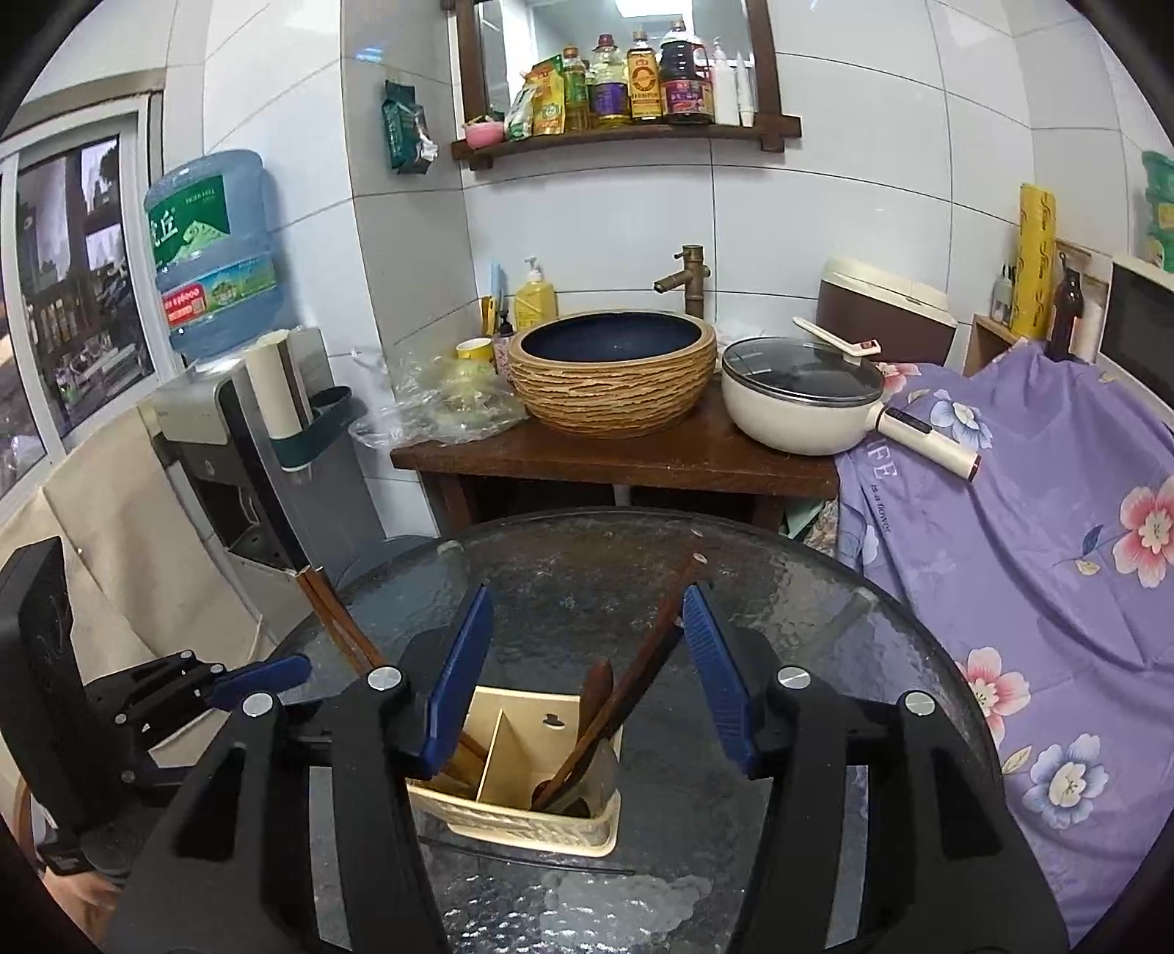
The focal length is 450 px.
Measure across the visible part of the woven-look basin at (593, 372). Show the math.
Actual span ≈ 33.6 cm
Edges: (511, 373), (711, 373)
Span in the image = 711 − 511 = 200 px
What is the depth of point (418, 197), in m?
0.78
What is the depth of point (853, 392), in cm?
58.5
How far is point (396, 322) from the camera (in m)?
0.80
